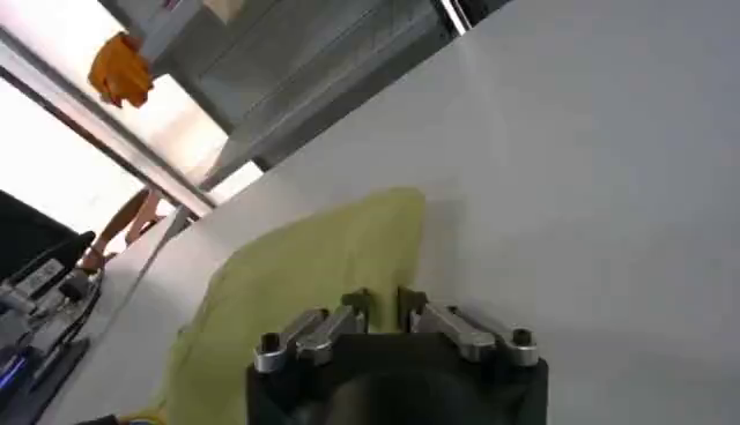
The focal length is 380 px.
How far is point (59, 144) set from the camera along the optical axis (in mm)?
2033

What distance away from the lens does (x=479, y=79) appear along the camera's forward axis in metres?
0.371

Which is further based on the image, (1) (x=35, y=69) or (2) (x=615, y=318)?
(1) (x=35, y=69)

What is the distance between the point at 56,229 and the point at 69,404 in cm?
67.2

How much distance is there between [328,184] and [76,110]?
80.97 inches

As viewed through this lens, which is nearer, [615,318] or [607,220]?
[615,318]

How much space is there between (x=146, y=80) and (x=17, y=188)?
1998 mm

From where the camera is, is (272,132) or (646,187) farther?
(272,132)

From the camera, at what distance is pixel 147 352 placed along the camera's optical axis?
1.503ft

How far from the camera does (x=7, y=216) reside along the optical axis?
927 mm

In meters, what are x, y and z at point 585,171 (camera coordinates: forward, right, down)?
(0.220, 0.122, -0.028)

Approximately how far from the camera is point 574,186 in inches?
8.60

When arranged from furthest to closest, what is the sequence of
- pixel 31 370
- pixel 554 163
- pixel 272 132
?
pixel 272 132, pixel 31 370, pixel 554 163

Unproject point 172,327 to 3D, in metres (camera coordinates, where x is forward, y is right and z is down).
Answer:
(0.459, -0.243, 0.130)

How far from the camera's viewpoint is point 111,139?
194.5 centimetres

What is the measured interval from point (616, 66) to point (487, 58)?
0.150 metres

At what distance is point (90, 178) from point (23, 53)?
28.47 inches

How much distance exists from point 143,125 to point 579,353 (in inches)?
85.21

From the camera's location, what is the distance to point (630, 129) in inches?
8.62

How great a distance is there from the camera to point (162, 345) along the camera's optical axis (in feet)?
1.452

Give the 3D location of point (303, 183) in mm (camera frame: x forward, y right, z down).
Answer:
(490, -91, -47)

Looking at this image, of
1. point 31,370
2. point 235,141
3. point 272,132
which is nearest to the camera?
point 31,370

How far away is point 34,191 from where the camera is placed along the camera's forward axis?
90.03 inches
